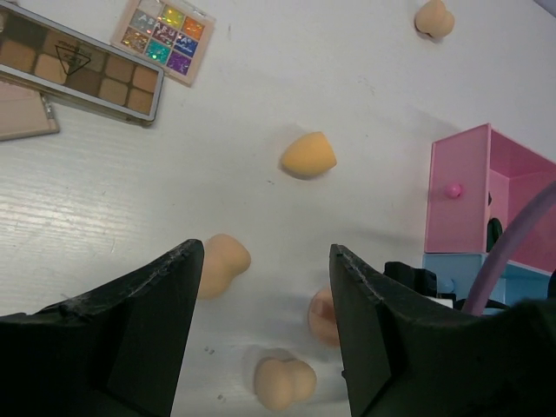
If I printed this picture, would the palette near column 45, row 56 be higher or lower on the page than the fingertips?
higher

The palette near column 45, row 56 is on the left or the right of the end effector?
left

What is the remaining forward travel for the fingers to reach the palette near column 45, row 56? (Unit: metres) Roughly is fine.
0.16 m

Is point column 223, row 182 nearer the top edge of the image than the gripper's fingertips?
yes

